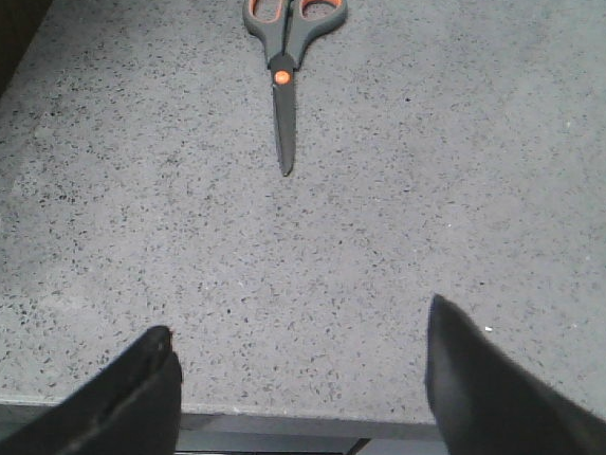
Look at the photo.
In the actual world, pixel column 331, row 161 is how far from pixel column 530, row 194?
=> 12.6 centimetres
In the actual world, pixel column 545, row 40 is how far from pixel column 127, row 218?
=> 35.0 centimetres
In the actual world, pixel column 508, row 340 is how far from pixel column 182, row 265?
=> 17.4 centimetres
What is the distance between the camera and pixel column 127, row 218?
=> 28.7 centimetres
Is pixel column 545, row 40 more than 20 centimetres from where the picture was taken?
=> yes
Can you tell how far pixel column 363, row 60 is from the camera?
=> 38.3 centimetres
